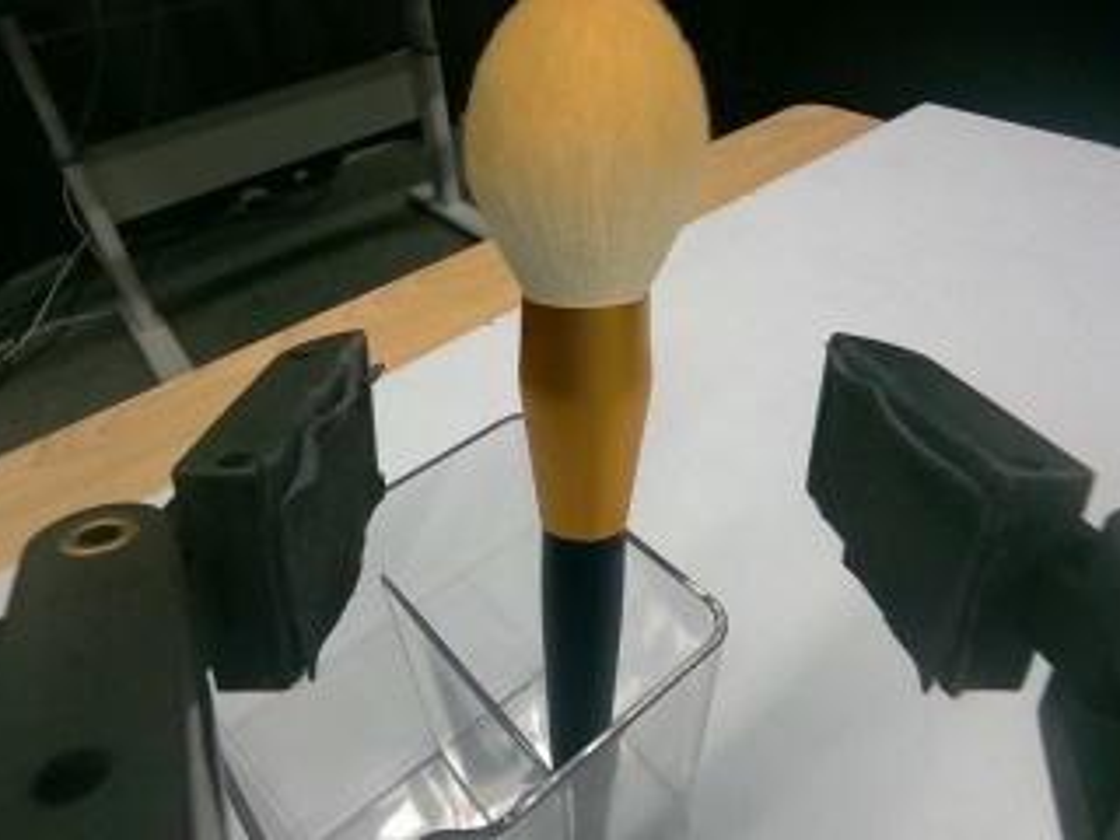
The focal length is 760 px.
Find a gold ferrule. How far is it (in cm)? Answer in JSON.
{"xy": [586, 344], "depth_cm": 12.7}
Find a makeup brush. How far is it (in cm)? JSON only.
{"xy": [586, 124], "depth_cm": 11.0}
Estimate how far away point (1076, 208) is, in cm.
42.7
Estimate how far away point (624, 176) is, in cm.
11.4
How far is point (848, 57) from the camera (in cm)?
116.9
